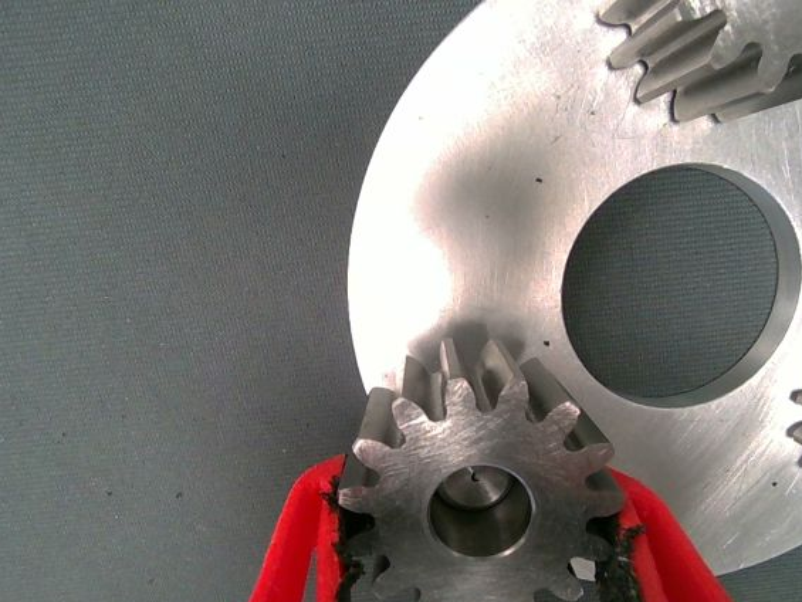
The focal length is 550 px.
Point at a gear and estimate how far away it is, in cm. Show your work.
Location: (481, 490)
Edges: (385, 390), (557, 596)
Apparent span = sqrt((557 - 385)**2 + (596 - 390)**2) = 268 px
True span ~ 4.2 cm
Distance = focal length * true span / apparent span = 550 * 4.2 / 268 = 8.6 cm
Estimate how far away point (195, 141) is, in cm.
11.2
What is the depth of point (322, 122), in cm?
11.2
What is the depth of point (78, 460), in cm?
12.5
